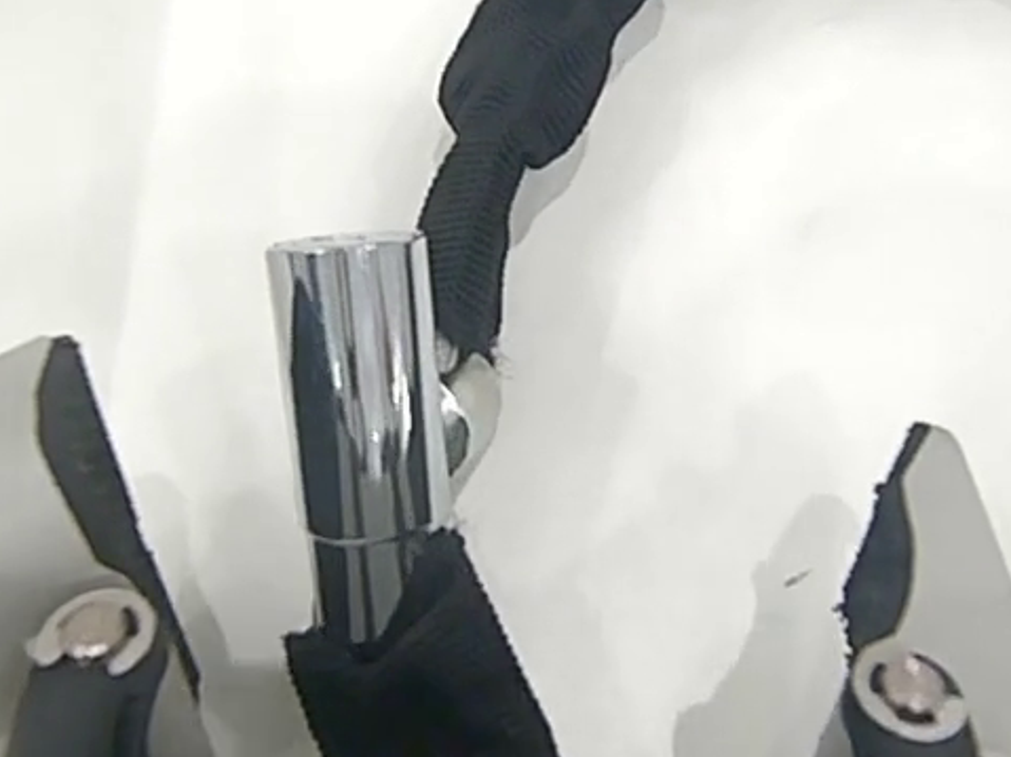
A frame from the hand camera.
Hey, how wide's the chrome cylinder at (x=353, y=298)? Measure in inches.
Approximately 0.7 in.
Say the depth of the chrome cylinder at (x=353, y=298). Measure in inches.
4.4 in.
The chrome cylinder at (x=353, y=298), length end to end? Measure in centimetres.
About 4.4 cm, I think.
